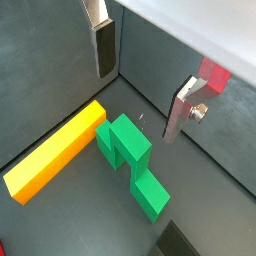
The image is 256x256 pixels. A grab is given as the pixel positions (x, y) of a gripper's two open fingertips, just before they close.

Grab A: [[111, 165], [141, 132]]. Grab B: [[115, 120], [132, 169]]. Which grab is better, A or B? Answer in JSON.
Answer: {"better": "A", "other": "finger_hits_object"}

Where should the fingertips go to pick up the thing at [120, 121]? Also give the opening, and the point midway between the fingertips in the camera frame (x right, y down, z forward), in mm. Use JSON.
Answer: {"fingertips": [[117, 178], [148, 136]], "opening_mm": 76, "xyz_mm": [14, 31, 247]}

